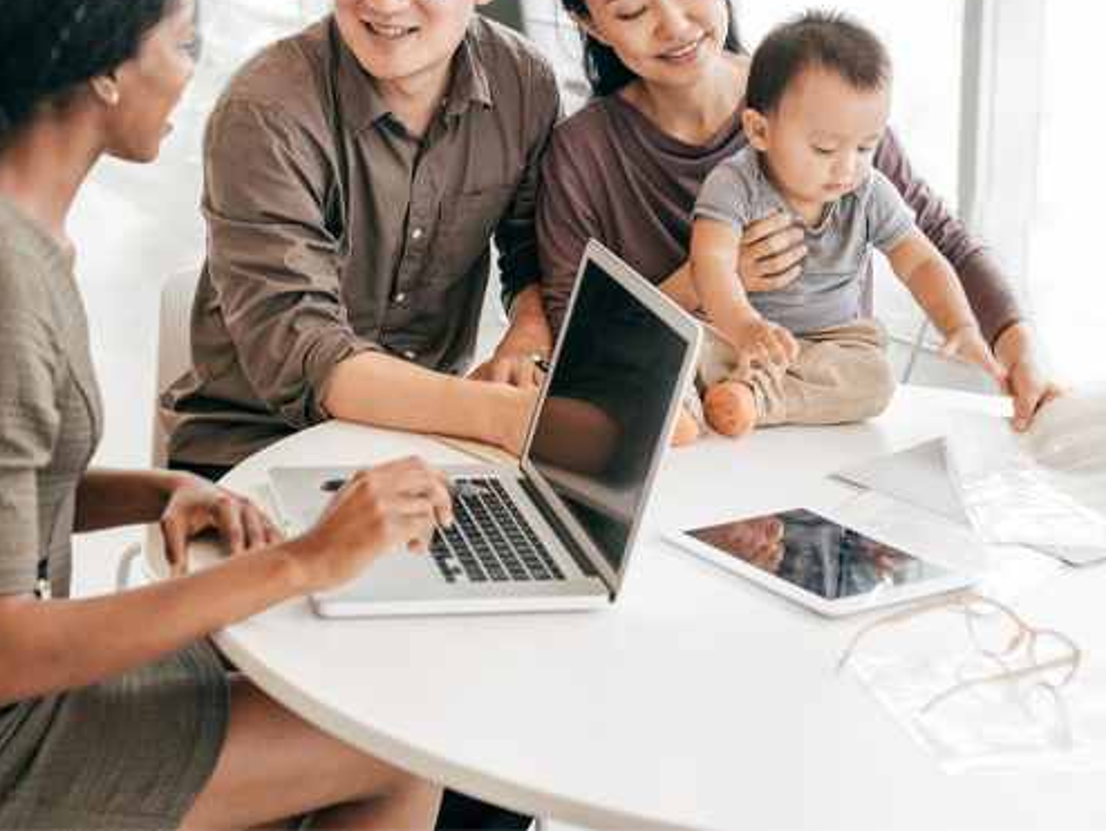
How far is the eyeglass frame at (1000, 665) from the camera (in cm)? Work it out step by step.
Edges: (837, 669), (1079, 648)
True span ≈ 18.9 cm
Span in the image = √((1079 - 837)² + (669 - 648)²) = 243 px
Focal length ≈ 1260 px
Distance from the camera = focal length · true span / span in the image = 1260 · 18.9 / 243 = 98.0 cm
